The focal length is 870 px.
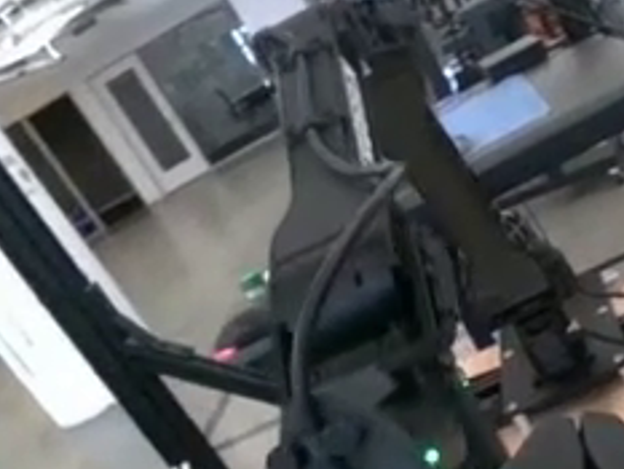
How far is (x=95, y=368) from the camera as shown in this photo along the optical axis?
0.829 metres

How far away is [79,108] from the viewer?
499.5 cm

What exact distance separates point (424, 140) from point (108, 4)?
4501mm

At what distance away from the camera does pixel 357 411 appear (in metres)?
0.313

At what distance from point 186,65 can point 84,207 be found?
95.5 centimetres

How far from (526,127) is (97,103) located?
409.9cm

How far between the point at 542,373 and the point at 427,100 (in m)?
0.308

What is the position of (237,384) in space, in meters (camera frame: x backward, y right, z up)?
(-0.852, -0.068, -0.145)

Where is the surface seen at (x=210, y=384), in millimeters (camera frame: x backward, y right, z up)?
(-852, -93, -144)

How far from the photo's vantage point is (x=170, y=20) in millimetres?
4983

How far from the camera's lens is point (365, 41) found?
535mm

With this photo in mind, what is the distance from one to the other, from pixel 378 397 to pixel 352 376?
0.90 inches

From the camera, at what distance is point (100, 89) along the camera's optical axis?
4.999m

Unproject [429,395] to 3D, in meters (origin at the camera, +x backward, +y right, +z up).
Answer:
(-0.351, 0.049, -0.066)

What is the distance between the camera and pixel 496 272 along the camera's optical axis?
72.0cm

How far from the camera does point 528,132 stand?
3.701 feet

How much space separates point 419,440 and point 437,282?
0.090 metres

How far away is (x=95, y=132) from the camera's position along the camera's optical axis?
16.459 ft
